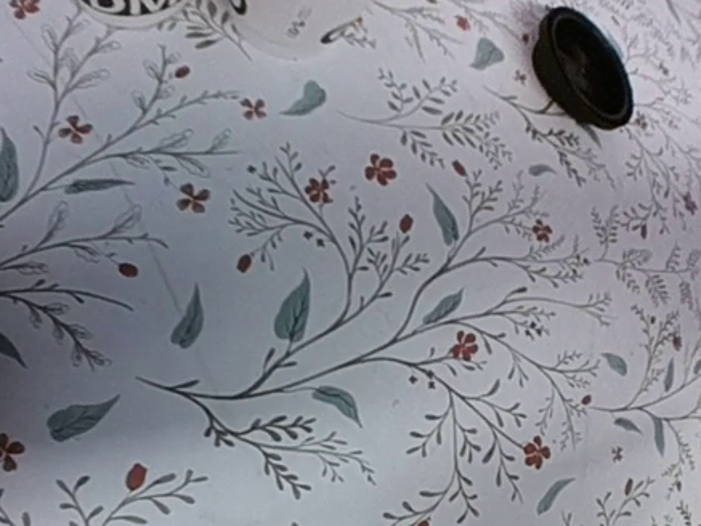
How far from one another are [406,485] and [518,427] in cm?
7.1

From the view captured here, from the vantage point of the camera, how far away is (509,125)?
1.021 ft

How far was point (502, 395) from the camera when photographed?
0.267 metres

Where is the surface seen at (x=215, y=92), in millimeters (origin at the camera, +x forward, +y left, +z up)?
(243, 62, 81)

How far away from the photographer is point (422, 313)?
0.850 ft

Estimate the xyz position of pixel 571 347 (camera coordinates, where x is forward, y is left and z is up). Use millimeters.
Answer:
(293, -127, -46)

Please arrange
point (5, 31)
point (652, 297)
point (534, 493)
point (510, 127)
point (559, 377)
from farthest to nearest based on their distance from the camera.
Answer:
1. point (652, 297)
2. point (510, 127)
3. point (559, 377)
4. point (534, 493)
5. point (5, 31)

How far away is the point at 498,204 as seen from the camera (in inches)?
11.54

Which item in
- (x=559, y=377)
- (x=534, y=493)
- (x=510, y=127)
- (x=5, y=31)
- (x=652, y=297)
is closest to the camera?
(x=5, y=31)

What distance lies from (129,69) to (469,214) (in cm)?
18.4

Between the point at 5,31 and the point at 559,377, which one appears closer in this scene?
the point at 5,31

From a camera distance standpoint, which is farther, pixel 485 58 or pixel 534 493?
pixel 485 58

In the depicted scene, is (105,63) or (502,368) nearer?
(105,63)

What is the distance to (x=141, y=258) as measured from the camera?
214 mm

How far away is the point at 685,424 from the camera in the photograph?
32.6 centimetres

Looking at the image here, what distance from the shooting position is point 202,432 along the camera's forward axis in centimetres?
20.8

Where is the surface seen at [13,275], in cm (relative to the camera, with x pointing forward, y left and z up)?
(19.1, 13.5, -0.3)

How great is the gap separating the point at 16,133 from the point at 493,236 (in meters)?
0.239

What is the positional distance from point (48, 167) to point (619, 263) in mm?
327

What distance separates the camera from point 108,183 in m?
0.215

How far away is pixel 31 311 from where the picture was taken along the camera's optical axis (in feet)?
0.627

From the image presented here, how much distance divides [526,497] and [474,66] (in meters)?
0.246

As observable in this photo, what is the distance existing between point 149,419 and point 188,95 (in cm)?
14.6
